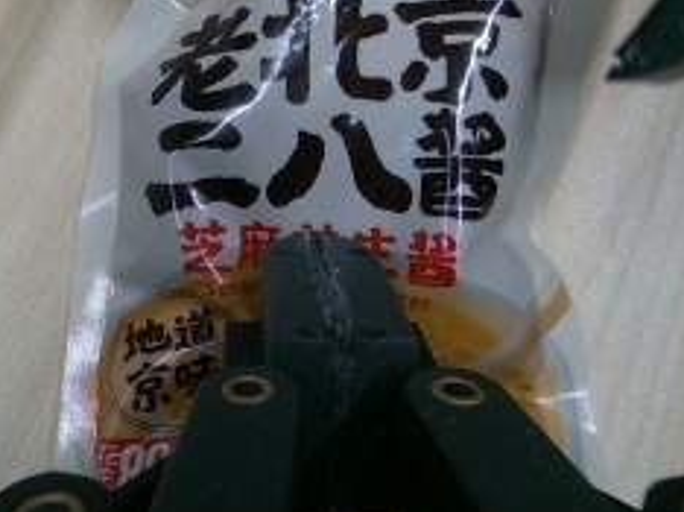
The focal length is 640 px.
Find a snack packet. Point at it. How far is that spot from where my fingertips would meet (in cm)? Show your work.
Where the fingertips would meet: at (311, 291), depth: about 11.4 cm
Snack packet: at (320, 86), depth: about 9.9 cm
Forward = object depth - fingertip depth = 9.9 - 11.4 = -1.5 cm
Right of the fingertips: about 0.0 cm
Down from the fingertips: about -3.3 cm
Total distance = sqrt(forward^2 + right^2 + down^2) = sqrt((-1.5)^2 + 0.0^2 + (-3.3)^2) = 3.6 cm
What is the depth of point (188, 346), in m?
0.094
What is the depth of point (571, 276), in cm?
11.8
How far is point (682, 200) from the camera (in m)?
0.122
